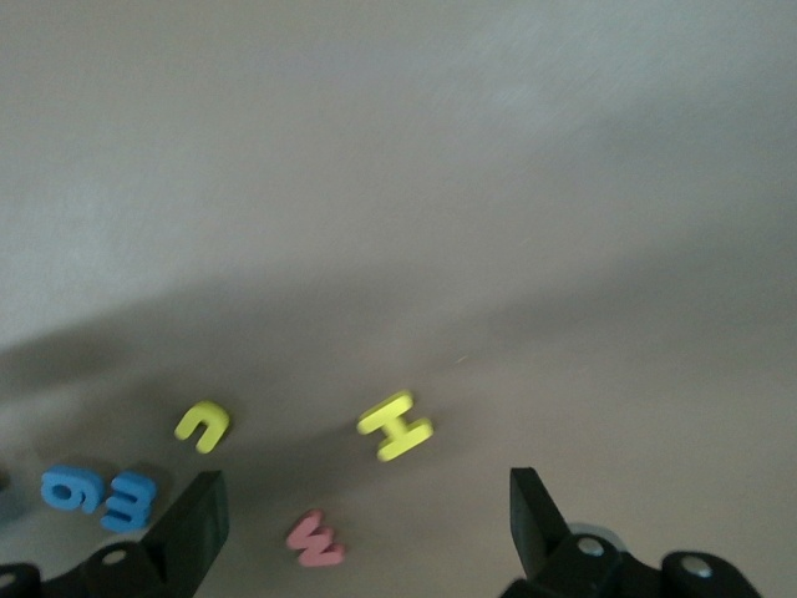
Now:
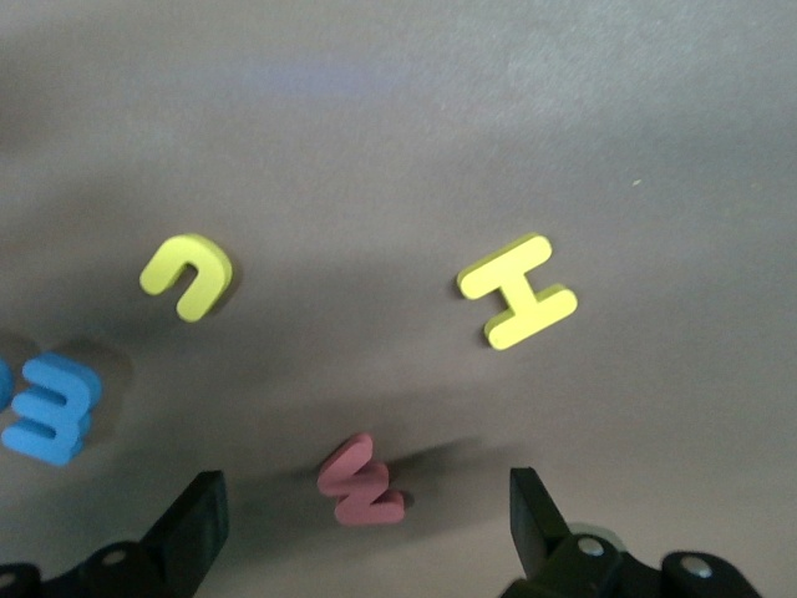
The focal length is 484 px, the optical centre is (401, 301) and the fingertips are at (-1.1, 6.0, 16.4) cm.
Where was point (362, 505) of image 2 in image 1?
[316, 554]
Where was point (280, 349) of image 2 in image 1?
[258, 465]
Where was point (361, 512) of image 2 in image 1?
[315, 558]
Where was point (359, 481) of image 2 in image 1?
[313, 539]
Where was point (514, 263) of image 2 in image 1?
[390, 411]
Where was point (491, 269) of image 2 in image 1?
[376, 416]
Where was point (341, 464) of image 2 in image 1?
[301, 528]
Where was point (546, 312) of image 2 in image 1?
[410, 439]
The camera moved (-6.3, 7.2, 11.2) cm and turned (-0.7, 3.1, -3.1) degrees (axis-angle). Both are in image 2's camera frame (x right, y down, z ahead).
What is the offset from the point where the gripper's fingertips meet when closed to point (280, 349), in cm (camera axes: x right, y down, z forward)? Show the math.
Same point in image 1: (258, 465)
Lens distortion: small
Corrected for the turn = (258, 465) rotated by (0.7, -3.1, 3.1) degrees = (221, 453)
Disparity in y = 453 - 349 = 104 px
Pixels from centre = 453 - 301 = 152 px
Depth = (focal length * move down - pixels from centre * move ahead) / disparity = (484 * 7.2 - 152 * 11.2) / 104 = (3484.8 - 1702.4) / 104 = 1782.4 / 104 = 17.1 cm
Right of the camera = (x - centre x) * depth / focal length = (280 - 401) * 17.1 / 484 = -4.3 cm
Down from the camera = (y - centre y) * depth / focal length = (349 - 301) * 17.1 / 484 = 1.7 cm
Offset = (right, down, depth) - fingertips = (-4.3, 1.7, 17.1) - (-1.1, 6.0, 16.4) = (-3.2, -4.3, 0.7) cm
Is that point where the fingertips would close? no
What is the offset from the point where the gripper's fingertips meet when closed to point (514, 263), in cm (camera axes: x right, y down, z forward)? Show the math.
Same point in image 1: (390, 411)
Lens distortion: small
Corrected for the turn = (390, 411) rotated by (0.7, -3.1, 3.1) degrees = (358, 404)
Disparity in x = 358 - 514 = -156 px
Pixels from centre = 358 - 401 = -43 px
Depth = (focal length * move right - pixels from centre * move ahead) / disparity = (484 * (-6.3) - (-43) * 11.2) / (-156) = (-3049.2 - (-481.6)) / (-156) = -2567.6 / (-156) = 16.5 cm
Right of the camera = (x - centre x) * depth / focal length = (514 - 401) * 16.5 / 484 = 3.9 cm
Down from the camera = (y - centre y) * depth / focal length = (263 - 301) * 16.5 / 484 = -1.3 cm
Offset = (right, down, depth) - fingertips = (3.9, -1.3, 16.5) - (-1.1, 6.0, 16.4) = (5.0, -7.3, 0.1) cm
Is that point where the fingertips would close? no
